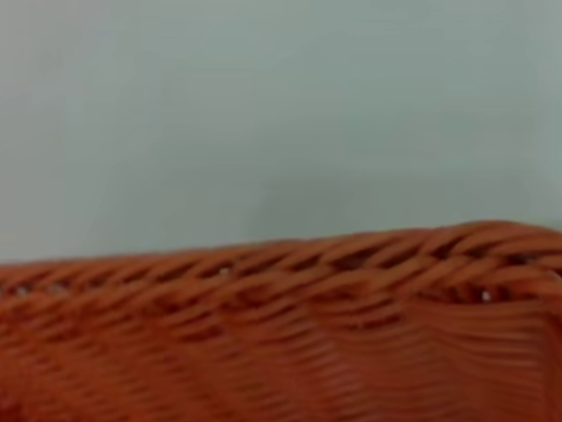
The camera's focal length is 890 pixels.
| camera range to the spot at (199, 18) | 15.2 in |
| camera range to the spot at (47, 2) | 16.8 in |
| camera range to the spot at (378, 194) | 12.1 in |
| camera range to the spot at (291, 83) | 13.8 in |
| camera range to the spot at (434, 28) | 12.9 in |
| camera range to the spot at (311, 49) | 13.8 in |
